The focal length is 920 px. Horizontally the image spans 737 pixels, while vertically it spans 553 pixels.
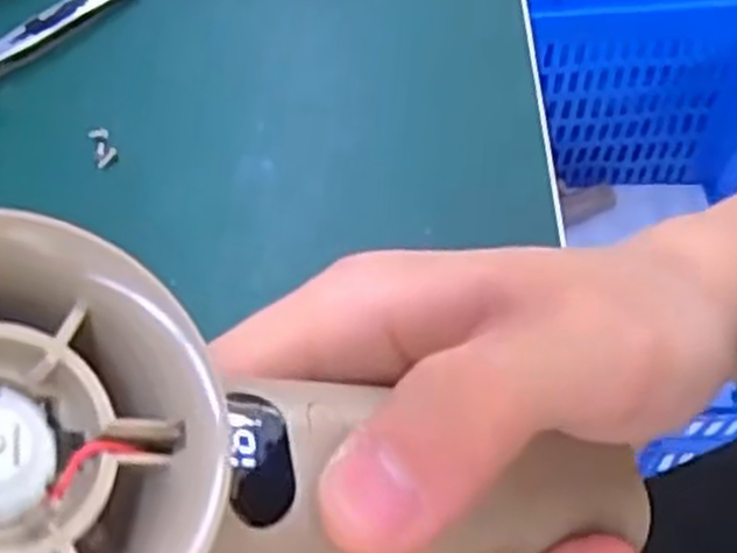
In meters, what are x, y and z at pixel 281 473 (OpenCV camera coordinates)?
(-0.014, 0.030, 0.147)

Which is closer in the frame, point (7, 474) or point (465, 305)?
point (7, 474)

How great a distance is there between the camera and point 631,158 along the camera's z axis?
3.516 feet

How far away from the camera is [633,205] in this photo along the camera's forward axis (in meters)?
1.092

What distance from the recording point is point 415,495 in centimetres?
14.4

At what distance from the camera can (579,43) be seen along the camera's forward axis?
902 mm

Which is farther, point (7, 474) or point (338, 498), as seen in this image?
point (338, 498)

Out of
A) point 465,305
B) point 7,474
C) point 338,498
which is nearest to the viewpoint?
point 7,474

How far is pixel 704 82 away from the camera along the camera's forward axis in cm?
96.3

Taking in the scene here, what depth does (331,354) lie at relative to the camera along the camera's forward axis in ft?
0.566

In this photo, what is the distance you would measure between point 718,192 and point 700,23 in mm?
314

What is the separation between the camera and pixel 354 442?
0.152m

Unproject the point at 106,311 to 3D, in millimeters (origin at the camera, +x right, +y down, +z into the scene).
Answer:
(-39, 5, 136)

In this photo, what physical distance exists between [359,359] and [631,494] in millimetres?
64

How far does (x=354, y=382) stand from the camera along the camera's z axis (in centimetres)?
17.7

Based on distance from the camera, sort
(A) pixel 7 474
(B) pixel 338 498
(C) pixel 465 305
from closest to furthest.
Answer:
(A) pixel 7 474, (B) pixel 338 498, (C) pixel 465 305

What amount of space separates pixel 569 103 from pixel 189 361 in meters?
0.898

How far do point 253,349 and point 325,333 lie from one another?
14 millimetres

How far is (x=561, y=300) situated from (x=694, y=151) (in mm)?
971

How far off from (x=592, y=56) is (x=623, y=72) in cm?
4.6

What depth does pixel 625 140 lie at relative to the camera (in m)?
1.038

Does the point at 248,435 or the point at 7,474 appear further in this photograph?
the point at 248,435

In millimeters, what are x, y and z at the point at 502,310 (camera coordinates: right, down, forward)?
(25, 6, 175)
